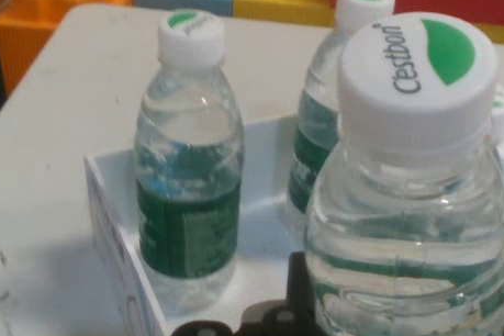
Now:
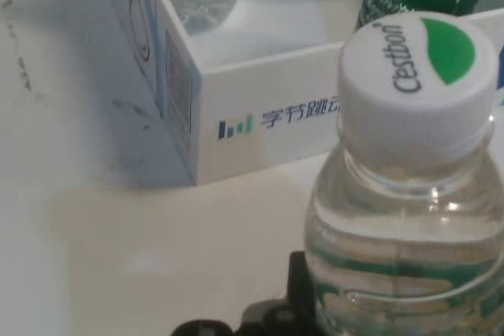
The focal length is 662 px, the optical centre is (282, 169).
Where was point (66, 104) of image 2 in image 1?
out of view
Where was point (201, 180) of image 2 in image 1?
out of view
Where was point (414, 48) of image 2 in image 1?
moved
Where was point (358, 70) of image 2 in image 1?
moved
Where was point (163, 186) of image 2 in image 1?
out of view
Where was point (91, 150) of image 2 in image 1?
out of view
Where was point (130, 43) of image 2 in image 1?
[128, 331]
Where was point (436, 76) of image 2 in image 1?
moved
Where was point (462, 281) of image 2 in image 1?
moved
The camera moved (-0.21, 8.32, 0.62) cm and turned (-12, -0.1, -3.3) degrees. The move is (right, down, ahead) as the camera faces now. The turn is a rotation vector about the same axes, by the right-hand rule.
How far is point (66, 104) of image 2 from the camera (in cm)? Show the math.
Match in image 1: out of view, so can't triangulate
Depth: about 36.8 cm
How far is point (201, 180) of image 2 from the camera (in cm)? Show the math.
Match in image 1: out of view, so can't triangulate
Depth: about 34.3 cm
